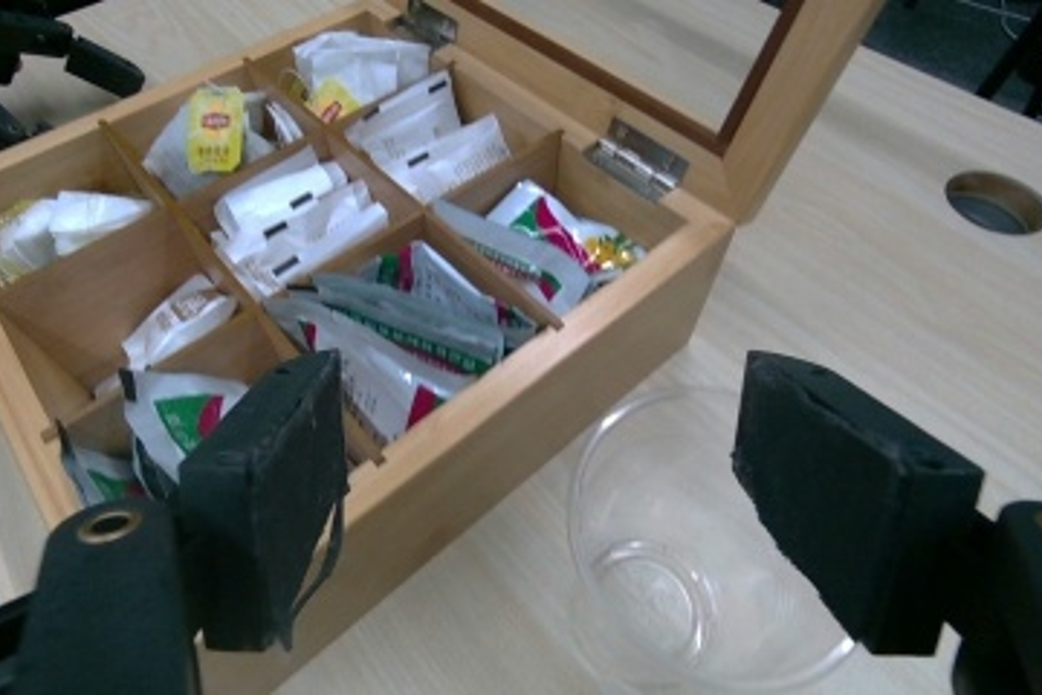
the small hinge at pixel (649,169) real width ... 18 mm
